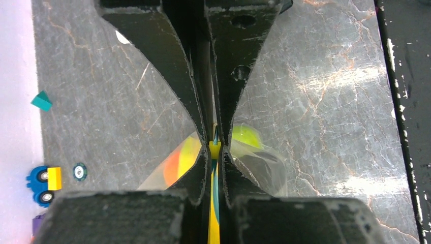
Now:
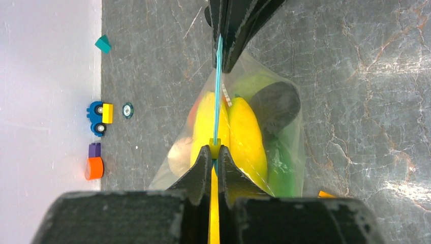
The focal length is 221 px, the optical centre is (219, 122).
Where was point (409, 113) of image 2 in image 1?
[358, 142]
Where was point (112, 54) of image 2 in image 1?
[54, 111]
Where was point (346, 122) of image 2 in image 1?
[308, 157]
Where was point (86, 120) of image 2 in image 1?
[26, 191]
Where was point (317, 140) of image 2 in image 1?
[286, 177]
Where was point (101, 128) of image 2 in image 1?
[48, 196]
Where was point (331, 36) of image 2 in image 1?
[280, 79]
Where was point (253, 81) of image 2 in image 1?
hidden
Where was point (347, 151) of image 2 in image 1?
[314, 184]
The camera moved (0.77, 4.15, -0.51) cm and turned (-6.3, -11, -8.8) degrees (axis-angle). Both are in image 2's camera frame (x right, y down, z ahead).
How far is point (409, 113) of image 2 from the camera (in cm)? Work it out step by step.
Same point in image 1: (358, 142)
Lens distortion: small
Without the rotation = (358, 142) rotated by (6.3, 11, 8.8) degrees = (420, 147)
Shift in y = 147 - 113 = 34 px
Pixels from centre = 147 - 122 = 25 px
Depth = (focal length × move down - pixels from centre × move ahead) / shift = (221 × 4.15 - 25 × (-0.51)) / 34 = (917.15 - (-12.75)) / 34 = 929.9 / 34 = 27.3 cm
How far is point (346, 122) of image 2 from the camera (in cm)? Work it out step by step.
Same point in image 1: (308, 157)
Lens distortion: small
Without the rotation = (308, 157) rotated by (6.3, 11, 8.8) degrees = (355, 152)
Shift in y = 152 - 122 = 30 px
Pixels from centre = 152 - 122 = 30 px
Depth = (focal length × move down - pixels from centre × move ahead) / shift = (221 × 4.15 - 30 × (-0.51)) / 30 = (917.15 - (-15.3)) / 30 = 932.45 / 30 = 31.1 cm
